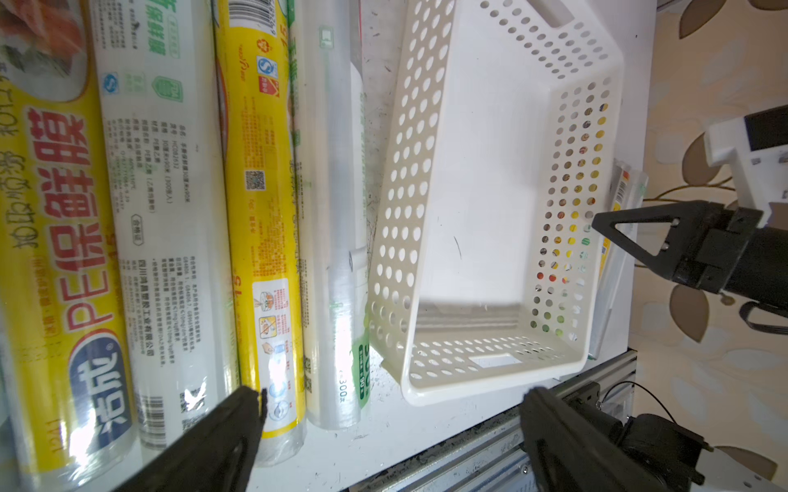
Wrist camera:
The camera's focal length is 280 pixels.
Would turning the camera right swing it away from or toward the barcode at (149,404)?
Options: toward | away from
away from
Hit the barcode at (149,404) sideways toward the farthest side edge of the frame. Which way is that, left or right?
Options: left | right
right
